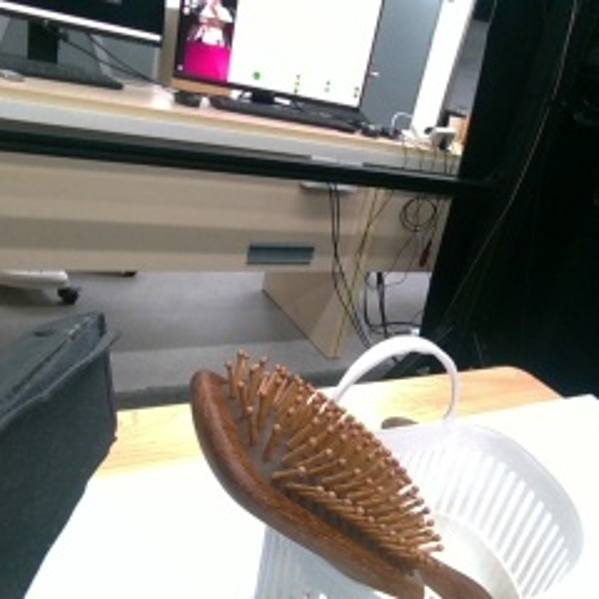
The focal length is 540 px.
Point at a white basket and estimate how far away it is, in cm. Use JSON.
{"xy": [507, 520], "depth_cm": 31.6}
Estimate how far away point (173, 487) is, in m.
0.367
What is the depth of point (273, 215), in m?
1.515
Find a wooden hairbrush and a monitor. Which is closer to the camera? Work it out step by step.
Wooden hairbrush: pixel (303, 465), depth ≈ 18.4 cm
Monitor: pixel (270, 48), depth ≈ 161.8 cm
Depths: 18.4 < 161.8
Closer to the camera: wooden hairbrush
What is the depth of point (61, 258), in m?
1.327
